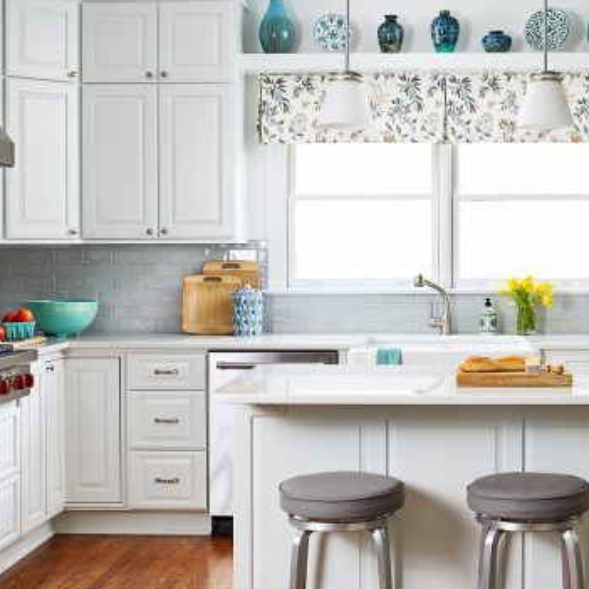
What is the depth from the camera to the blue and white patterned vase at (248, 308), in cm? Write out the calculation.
Edge pixels: (247, 285), (247, 337)
True span across the view ≈ 26.6 cm
Apparent span = 337 - 285 = 52 px
Focal length ≈ 1040 px
Depth = focal length * true span / apparent span = 1040 * 26.6 / 52 = 532.0 cm
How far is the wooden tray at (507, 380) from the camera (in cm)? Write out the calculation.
Edge pixels: (456, 380), (573, 380)
True span across the view ≈ 37.5 cm
Apparent span = 573 - 456 = 117 px
Depth = focal length * true span / apparent span = 1040 * 37.5 / 117 = 333.3 cm
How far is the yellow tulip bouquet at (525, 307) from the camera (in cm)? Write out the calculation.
Edge pixels: (527, 275), (527, 334)
True span across the view ≈ 31.3 cm
Apparent span = 334 - 275 = 59 px
Depth = focal length * true span / apparent span = 1040 * 31.3 / 59 = 551.7 cm
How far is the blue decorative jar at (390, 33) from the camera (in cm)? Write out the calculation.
Edge pixels: (390, 14), (390, 54)
True span across the view ≈ 21.2 cm
Apparent span = 54 - 14 = 40 px
Depth = focal length * true span / apparent span = 1040 * 21.2 / 40 = 551.2 cm
